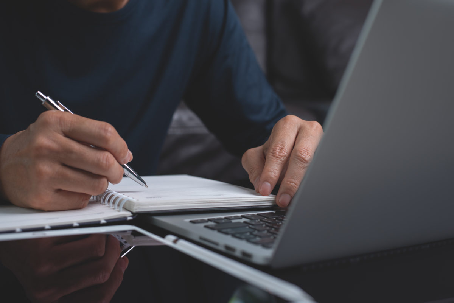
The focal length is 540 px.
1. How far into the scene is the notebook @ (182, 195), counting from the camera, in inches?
17.8 inches
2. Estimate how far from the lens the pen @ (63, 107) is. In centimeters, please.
48.6 centimeters
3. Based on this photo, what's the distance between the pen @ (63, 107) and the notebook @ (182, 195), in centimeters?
13.8 centimeters
